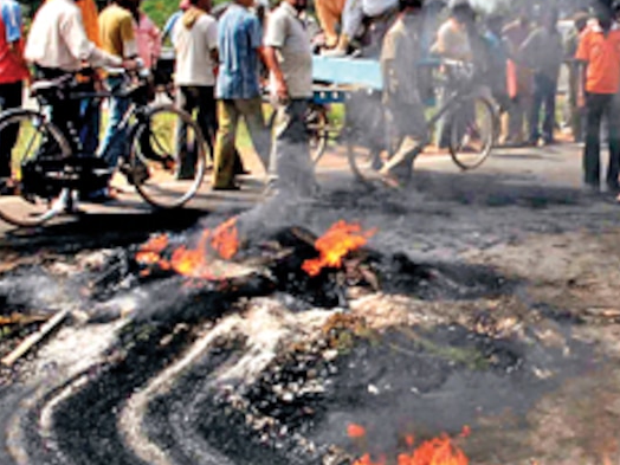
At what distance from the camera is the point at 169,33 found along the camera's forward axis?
13192mm

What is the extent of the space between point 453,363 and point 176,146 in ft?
17.0

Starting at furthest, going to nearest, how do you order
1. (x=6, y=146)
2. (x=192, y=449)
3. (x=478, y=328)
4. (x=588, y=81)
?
(x=588, y=81)
(x=6, y=146)
(x=478, y=328)
(x=192, y=449)

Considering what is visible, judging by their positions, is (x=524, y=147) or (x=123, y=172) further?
(x=524, y=147)

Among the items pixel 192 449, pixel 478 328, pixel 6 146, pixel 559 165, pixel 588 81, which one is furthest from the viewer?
pixel 559 165

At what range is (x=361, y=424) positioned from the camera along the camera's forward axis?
18.6 feet

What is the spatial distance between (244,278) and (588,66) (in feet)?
20.7

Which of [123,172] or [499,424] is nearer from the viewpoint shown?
[499,424]

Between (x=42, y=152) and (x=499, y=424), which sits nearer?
(x=499, y=424)

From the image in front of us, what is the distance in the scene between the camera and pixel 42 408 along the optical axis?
18.9 feet

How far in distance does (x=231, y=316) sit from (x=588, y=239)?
3995mm

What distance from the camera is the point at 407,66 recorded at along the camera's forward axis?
11582 mm

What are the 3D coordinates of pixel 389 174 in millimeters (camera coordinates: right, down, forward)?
(851, -614, 12240)

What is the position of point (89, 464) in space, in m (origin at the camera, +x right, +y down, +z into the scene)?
(-1.00, 1.06, 5.22)

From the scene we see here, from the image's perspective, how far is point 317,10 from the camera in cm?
1198

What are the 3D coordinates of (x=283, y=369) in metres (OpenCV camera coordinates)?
(-0.14, 0.73, 6.12)

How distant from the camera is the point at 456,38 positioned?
1302 cm

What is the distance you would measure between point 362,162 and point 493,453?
8178 mm

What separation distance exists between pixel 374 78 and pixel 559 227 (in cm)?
255

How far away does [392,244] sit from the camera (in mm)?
8922

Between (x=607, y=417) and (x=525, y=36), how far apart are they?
10.5 metres

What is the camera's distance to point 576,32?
48.2 ft

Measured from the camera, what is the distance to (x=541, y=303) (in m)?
7.35
